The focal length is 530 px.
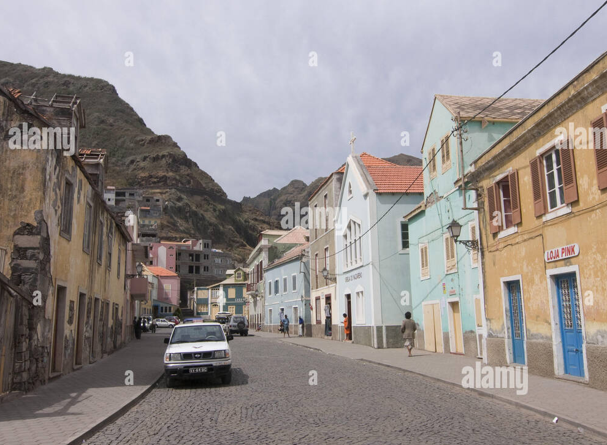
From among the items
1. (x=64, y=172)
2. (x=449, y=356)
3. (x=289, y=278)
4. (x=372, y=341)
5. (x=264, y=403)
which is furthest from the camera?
(x=289, y=278)

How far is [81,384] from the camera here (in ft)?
41.5

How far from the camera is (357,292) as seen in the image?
1149 inches

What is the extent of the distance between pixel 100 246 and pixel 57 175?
683 centimetres

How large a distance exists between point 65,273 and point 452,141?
13.3m

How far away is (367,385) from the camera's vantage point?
499 inches

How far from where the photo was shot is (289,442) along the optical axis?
675 centimetres

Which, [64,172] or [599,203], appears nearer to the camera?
[599,203]

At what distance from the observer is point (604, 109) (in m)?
10.5

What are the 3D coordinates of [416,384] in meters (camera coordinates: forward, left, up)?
(12.87, -2.82, -4.03)

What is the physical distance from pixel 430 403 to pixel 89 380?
28.5 ft

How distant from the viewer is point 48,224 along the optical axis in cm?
1219

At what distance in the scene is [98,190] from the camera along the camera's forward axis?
60.1ft

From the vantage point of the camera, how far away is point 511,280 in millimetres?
14496

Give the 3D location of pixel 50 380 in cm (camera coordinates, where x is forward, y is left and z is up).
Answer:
(1299, 627, -392)

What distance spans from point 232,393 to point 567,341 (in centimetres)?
784

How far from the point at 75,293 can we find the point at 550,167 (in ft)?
43.7

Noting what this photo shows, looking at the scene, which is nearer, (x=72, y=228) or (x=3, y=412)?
(x=3, y=412)

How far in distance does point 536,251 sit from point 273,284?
38.5 meters

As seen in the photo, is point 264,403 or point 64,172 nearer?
point 264,403

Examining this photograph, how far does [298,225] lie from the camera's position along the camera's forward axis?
63.9 meters

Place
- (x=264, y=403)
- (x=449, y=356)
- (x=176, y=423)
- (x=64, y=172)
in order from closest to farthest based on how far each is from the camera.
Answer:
(x=176, y=423), (x=264, y=403), (x=64, y=172), (x=449, y=356)

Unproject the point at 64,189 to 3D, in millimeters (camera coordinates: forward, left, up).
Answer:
(13597, 6087, 842)
